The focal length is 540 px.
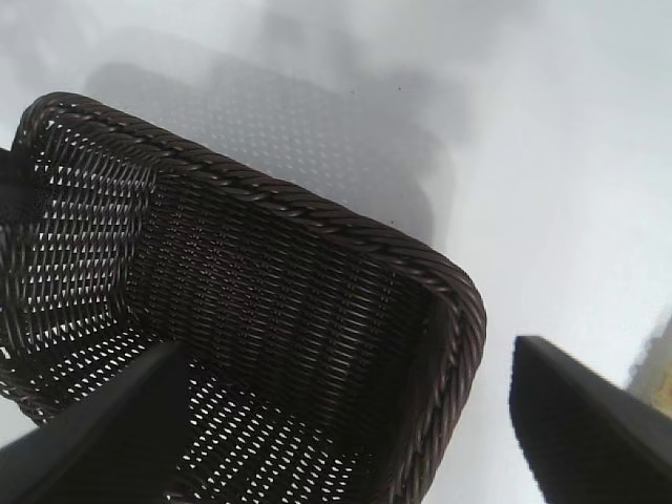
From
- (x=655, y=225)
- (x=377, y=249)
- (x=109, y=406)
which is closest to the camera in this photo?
(x=109, y=406)

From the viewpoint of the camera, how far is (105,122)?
28.3 cm

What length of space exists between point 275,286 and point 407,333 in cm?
9.1

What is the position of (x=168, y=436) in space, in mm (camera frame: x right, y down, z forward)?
(-34, 39, 109)

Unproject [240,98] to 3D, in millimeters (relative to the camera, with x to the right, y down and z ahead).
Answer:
(-66, -96, 364)

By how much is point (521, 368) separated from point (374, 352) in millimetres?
221

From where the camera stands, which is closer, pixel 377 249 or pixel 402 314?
pixel 377 249

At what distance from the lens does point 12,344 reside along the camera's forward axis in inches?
12.74

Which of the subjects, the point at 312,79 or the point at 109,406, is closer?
the point at 109,406

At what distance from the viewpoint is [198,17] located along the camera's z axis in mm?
375

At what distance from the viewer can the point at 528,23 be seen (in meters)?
0.313

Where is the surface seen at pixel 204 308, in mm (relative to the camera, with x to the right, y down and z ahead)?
(-92, 46, 366)

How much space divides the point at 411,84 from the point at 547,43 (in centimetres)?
7.9

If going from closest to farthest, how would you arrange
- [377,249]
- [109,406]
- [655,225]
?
[109,406], [377,249], [655,225]

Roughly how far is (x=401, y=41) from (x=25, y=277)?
26.9 cm

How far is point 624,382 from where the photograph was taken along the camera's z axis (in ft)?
0.967

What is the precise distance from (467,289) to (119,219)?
0.258m

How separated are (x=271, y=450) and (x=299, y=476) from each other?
2.2 cm

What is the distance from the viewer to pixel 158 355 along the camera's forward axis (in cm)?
10.6

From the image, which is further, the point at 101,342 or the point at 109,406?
the point at 101,342

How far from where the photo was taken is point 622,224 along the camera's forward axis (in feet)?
0.974

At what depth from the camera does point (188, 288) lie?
0.370 m

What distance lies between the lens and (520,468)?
0.308 m
